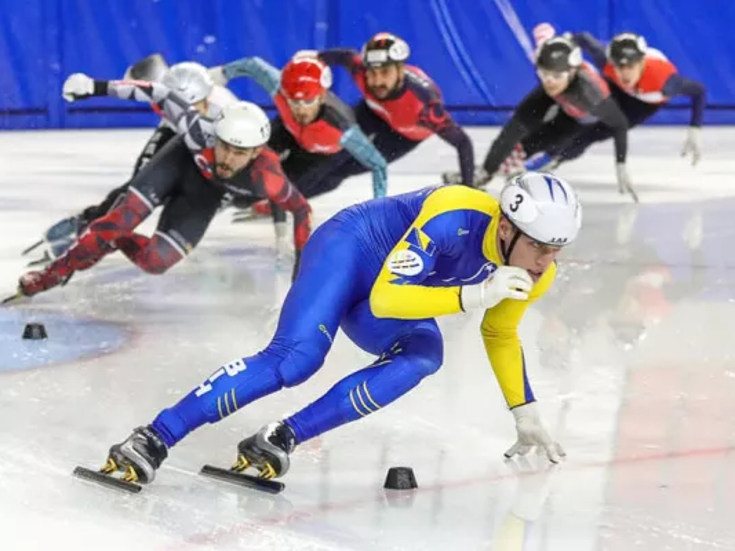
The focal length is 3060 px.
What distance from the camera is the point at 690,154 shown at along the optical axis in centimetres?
2625

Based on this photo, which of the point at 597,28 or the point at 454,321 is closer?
the point at 454,321

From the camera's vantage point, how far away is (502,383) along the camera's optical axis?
8318 millimetres

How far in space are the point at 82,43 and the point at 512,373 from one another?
20.6 metres

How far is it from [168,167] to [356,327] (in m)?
5.40

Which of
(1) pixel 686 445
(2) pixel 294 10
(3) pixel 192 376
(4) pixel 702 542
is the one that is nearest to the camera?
(4) pixel 702 542

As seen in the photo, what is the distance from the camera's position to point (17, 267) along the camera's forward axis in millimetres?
14823

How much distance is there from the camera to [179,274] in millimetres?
14842

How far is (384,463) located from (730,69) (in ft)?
72.8

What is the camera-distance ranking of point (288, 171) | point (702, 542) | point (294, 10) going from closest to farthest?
point (702, 542), point (288, 171), point (294, 10)

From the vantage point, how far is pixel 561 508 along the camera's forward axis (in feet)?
24.9

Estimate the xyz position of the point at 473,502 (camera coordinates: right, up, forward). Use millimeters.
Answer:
(267, -570, 7686)

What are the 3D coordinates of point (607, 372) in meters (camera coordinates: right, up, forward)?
(0.85, -0.34, 10.85)

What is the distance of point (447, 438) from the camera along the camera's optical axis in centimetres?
895

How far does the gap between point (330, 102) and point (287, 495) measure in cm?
901

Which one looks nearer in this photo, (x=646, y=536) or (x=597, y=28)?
(x=646, y=536)

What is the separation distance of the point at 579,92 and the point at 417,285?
12.9 meters

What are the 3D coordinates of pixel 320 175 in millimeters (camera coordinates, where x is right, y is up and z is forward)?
(-267, 569, 17424)

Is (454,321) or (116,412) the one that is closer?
(116,412)

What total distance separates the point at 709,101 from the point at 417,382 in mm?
23197

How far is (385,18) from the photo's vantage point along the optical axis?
97.0 feet

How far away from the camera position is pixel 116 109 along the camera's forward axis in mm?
29155

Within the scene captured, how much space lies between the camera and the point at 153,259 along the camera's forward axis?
13.6 m
